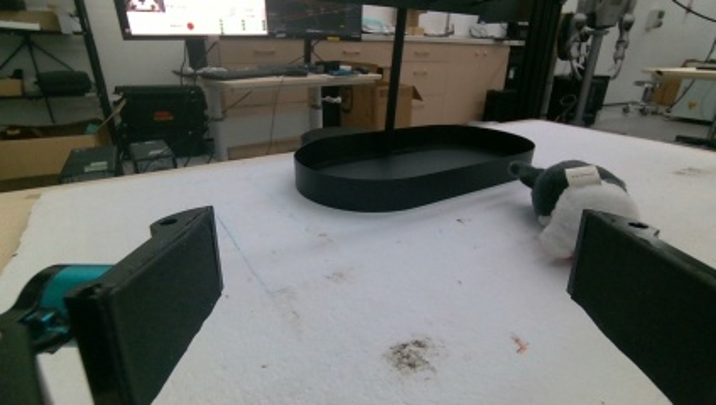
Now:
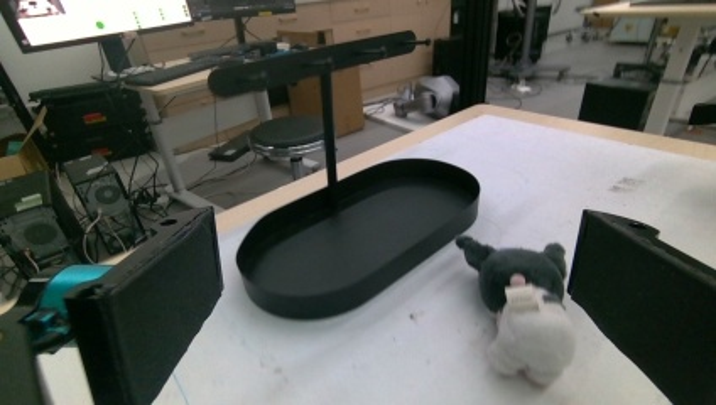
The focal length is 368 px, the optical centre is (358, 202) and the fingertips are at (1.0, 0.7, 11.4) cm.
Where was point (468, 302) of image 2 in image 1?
[518, 219]
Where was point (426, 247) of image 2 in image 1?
[478, 175]
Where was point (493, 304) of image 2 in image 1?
[547, 207]
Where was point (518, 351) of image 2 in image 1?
[575, 221]
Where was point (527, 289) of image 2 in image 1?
[589, 168]
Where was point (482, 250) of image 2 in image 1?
[536, 170]
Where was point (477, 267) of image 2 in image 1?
[530, 184]
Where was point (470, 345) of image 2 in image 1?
[519, 243]
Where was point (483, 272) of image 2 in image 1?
[539, 181]
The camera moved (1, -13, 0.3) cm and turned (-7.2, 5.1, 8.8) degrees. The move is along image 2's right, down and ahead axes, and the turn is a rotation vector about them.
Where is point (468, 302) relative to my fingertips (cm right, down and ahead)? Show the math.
In image 1: (518, 219)
Lens distortion: small
Corrected for the turn = (518, 219) rotated by (7.2, -5.1, -8.8) degrees = (479, 151)
Shift in y = 151 - 302 = -151 px
Pixels from centre = 151 - 202 = -51 px
Depth = (focal length · move down - pixels from centre · move ahead) / shift = (368 · (-13) - (-51) · 0.3) / (-151) = (-4784 - (-15.3)) / (-151) = -4768.7 / (-151) = 31.6 cm
Right of the camera = (x - centre x) · depth / focal length = (468 - 358) · 31.6 / 368 = 9.4 cm
Down from the camera = (y - centre y) · depth / focal length = (302 - 202) · 31.6 / 368 = 8.6 cm
Offset = (right, down, depth) - fingertips = (9.4, 8.6, 31.6) - (1.0, 0.7, 11.4) = (8.4, 7.9, 20.2) cm
Between the fingers? no
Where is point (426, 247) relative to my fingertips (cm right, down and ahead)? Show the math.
In image 1: (478, 175)
Lens distortion: small
Corrected for the turn = (478, 175) rotated by (7.2, -5.1, -8.8) degrees = (436, 114)
Shift in y = 114 - 247 = -133 px
Pixels from centre = 114 - 202 = -88 px
Depth = (focal length · move down - pixels from centre · move ahead) / shift = (368 · (-13) - (-88) · 0.3) / (-133) = (-4784 - (-26.4)) / (-133) = -4757.6 / (-133) = 35.8 cm
Right of the camera = (x - centre x) · depth / focal length = (426 - 358) · 35.8 / 368 = 6.6 cm
Down from the camera = (y - centre y) · depth / focal length = (247 - 202) · 35.8 / 368 = 4.4 cm
Offset = (right, down, depth) - fingertips = (6.6, 4.4, 35.8) - (1.0, 0.7, 11.4) = (5.6, 3.7, 24.4) cm
Between the fingers? no
